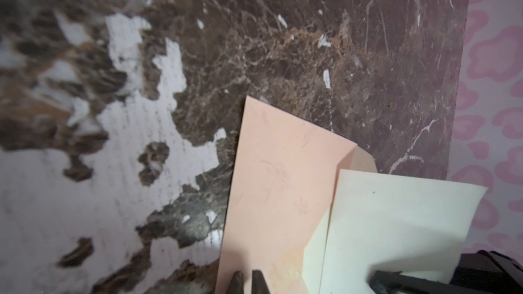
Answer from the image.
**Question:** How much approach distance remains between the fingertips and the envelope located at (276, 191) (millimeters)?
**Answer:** 28

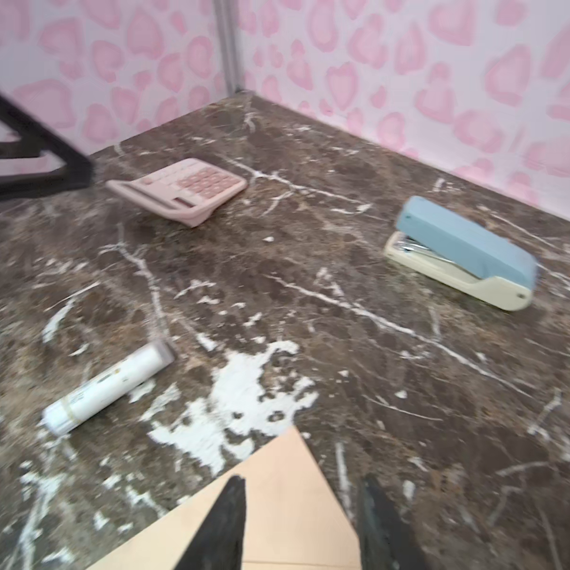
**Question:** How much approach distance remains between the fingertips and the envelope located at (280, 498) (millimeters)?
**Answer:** 80

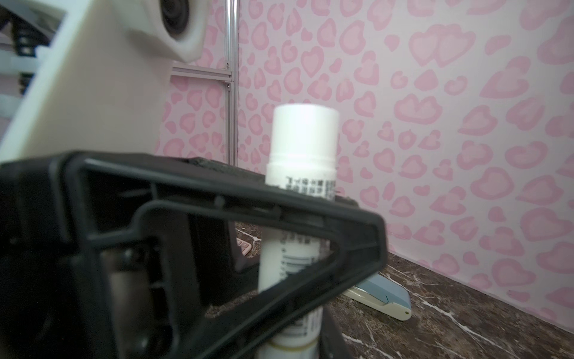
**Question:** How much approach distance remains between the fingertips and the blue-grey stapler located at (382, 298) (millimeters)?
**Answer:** 202

